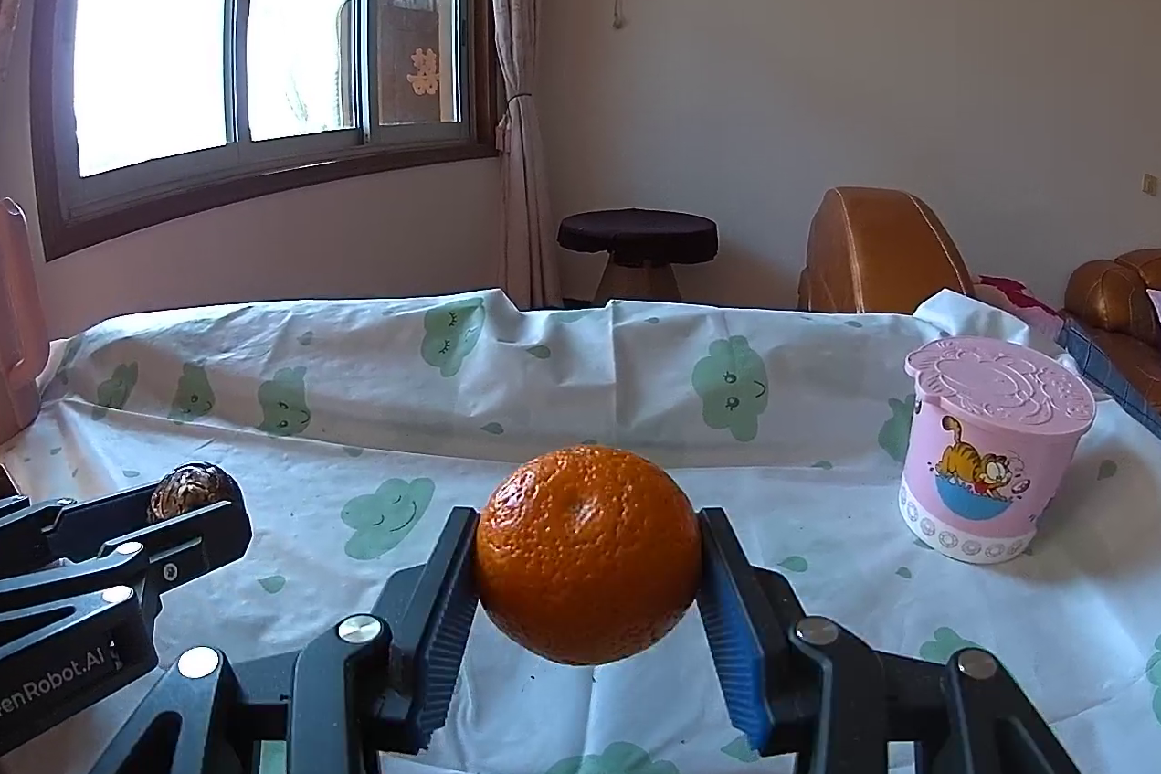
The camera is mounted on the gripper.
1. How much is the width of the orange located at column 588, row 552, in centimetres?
I'd say 4.3 centimetres.
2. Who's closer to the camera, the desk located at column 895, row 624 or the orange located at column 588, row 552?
Looks like the orange.
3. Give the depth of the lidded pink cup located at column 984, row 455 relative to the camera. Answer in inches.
The camera is 7.6 inches from the lidded pink cup located at column 984, row 455.
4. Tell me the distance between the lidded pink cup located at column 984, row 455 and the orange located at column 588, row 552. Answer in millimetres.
roughly 196 millimetres
